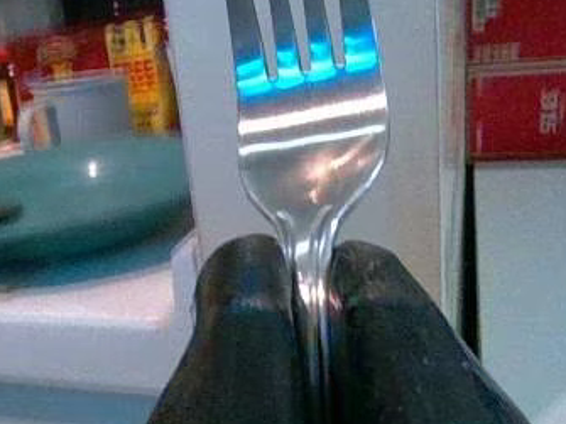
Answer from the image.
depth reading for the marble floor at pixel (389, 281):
No marble floor in this image
the spot at (504, 217) vs the spot at (441, 44) nearer:
The spot at (441, 44)
distance camera to the spot at (48, 127):
54.2cm
